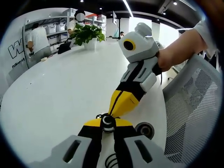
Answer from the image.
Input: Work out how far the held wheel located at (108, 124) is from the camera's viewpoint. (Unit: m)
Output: Maybe 0.114 m.
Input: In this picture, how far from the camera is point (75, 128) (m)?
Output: Looks like 0.121 m.
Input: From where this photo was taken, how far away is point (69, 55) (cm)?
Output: It's about 59.3 cm away.
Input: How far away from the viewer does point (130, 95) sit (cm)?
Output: Estimated at 10.9 cm.
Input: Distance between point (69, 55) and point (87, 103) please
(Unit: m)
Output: Roughly 0.635 m.
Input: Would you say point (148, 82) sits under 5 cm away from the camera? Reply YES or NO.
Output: NO
